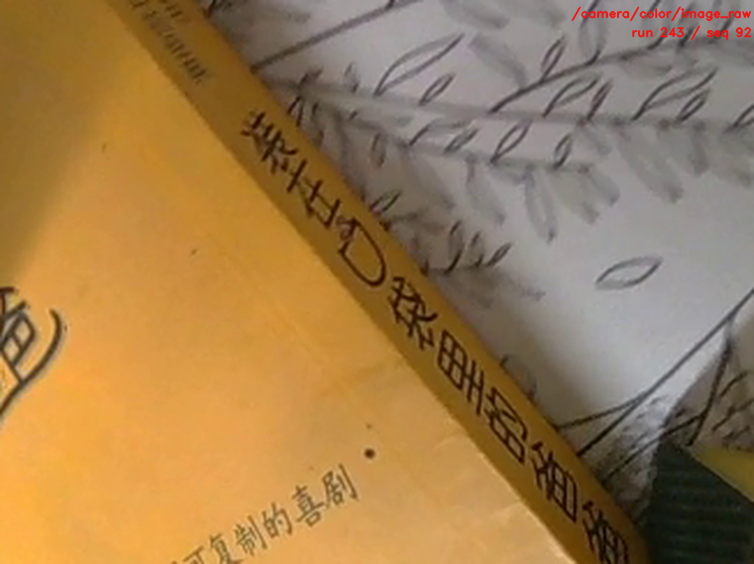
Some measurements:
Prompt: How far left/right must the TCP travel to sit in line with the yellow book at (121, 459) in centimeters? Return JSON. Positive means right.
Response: {"right_cm": -1.8}

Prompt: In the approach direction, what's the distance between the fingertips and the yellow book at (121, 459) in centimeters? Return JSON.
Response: {"estimate_cm": 0.9}

